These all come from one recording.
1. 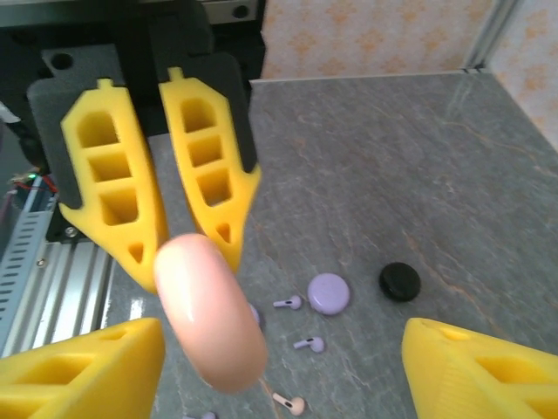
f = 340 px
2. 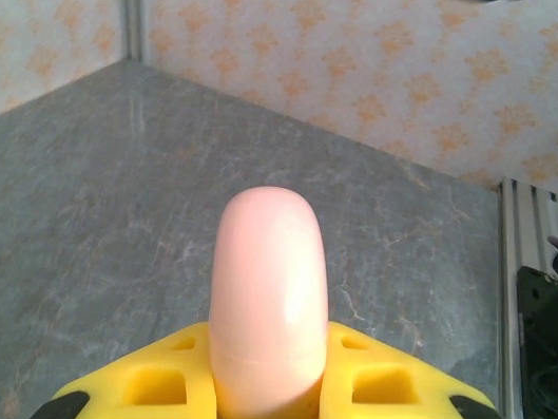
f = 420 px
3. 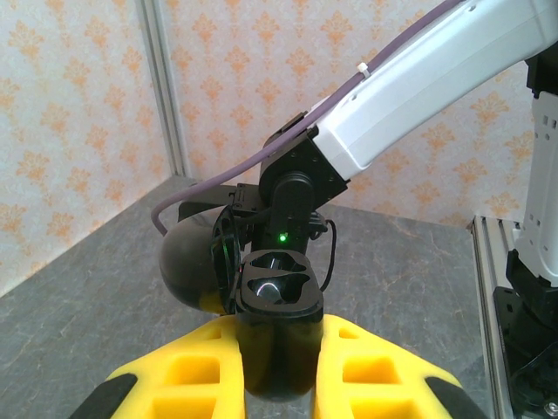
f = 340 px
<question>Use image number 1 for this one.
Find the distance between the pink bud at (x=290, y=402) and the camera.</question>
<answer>33.7 cm</answer>
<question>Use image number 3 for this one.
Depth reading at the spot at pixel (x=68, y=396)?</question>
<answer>40.6 cm</answer>
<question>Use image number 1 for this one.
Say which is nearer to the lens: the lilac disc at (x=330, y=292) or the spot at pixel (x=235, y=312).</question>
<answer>the spot at pixel (x=235, y=312)</answer>
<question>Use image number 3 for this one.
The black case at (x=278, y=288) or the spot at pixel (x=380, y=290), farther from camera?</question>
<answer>the spot at pixel (x=380, y=290)</answer>
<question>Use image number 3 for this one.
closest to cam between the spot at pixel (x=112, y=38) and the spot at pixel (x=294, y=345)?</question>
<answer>the spot at pixel (x=294, y=345)</answer>
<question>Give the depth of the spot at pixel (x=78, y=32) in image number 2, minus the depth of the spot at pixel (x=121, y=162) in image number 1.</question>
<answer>58.1 cm</answer>
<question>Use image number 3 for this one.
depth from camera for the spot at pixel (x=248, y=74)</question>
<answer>73.6 cm</answer>
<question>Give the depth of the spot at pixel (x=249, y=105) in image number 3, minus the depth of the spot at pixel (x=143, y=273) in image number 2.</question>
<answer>35.5 cm</answer>
